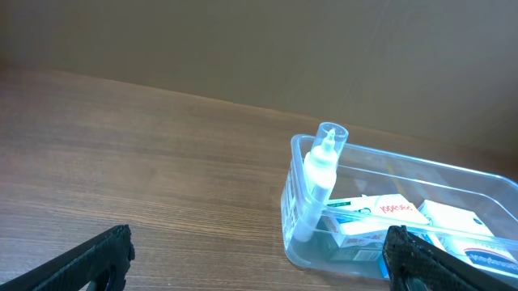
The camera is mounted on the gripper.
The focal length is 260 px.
In the approach direction, what's the distance between the fingertips and the white Hansaplast box at (486,255)?
Around 0.146 meters.
As viewed from the wrist camera, by how much is the white Hansaplast box at (486,255) above or below the gripper's line?
Down by 0.176 meters.
Is the white Hansaplast box at (486,255) positioned to the left or right of the gripper in this frame?
Right.
